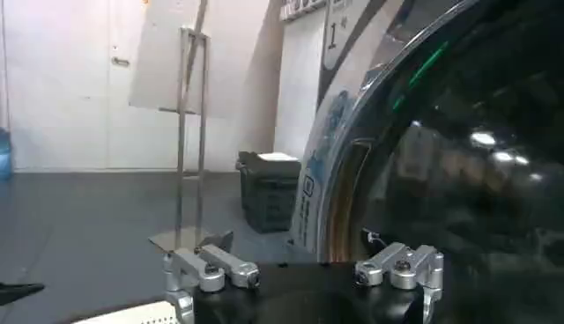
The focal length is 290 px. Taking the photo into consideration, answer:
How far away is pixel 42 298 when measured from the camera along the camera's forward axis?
100.8cm

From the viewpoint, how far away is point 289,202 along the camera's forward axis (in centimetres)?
183.3

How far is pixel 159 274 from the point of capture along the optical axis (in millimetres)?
1247
